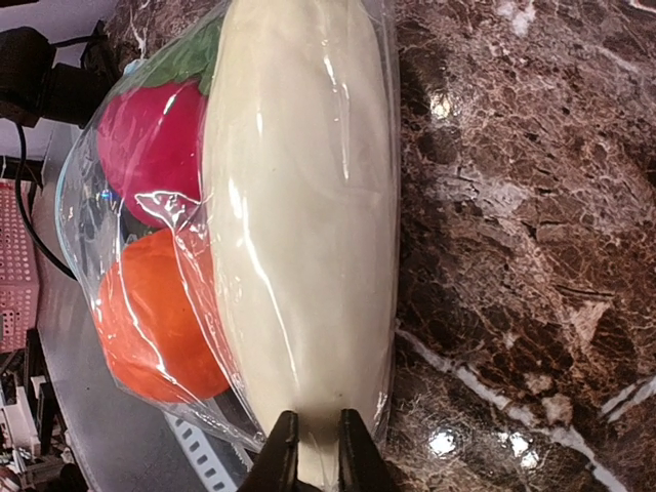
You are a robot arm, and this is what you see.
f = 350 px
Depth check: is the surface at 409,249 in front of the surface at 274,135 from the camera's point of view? no
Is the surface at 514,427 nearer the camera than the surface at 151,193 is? yes
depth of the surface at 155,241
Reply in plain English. Maybe 13.2 centimeters.
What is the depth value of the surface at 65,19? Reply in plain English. About 35.5 centimeters from the camera.
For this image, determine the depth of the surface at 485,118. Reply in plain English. It's about 11.6 centimeters away.
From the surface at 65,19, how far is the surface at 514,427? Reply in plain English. ~66.1 centimeters
